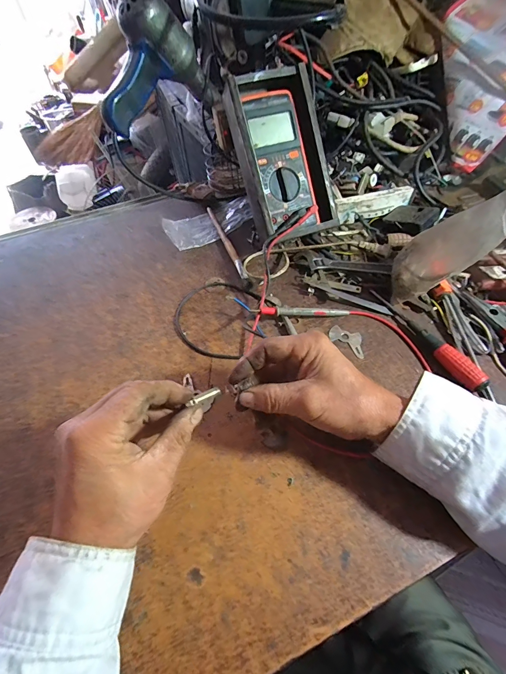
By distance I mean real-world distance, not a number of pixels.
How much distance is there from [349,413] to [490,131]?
20.79 inches

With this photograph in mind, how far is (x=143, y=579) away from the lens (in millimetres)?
262

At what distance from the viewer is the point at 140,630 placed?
0.24 metres

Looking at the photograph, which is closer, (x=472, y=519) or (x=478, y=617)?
(x=472, y=519)

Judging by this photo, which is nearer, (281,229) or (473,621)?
(281,229)

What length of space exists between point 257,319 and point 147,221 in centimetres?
27.7

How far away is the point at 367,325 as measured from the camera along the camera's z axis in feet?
1.34

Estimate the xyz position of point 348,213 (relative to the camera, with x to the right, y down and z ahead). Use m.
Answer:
(0.149, -0.192, 0.512)

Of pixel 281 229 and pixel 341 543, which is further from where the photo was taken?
pixel 281 229

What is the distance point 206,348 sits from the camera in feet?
1.28

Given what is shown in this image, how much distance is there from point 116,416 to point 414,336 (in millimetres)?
336

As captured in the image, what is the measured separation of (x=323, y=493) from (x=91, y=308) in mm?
350

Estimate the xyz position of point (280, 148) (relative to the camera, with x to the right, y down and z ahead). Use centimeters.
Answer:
(3.7, -25.1, 43.9)

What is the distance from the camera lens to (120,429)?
212 mm

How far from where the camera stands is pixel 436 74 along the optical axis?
0.58 metres

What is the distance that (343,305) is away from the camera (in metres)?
0.43

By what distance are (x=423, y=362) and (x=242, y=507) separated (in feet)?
0.83

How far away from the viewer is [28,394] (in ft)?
1.17

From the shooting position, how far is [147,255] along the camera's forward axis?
0.49m

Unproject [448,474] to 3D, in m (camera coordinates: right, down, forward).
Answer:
(0.150, 0.106, 0.252)

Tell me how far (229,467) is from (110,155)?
74.59 inches

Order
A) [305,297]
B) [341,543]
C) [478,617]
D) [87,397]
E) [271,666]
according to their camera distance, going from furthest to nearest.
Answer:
[478,617], [305,297], [87,397], [341,543], [271,666]

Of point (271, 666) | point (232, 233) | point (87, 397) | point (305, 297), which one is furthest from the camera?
point (232, 233)
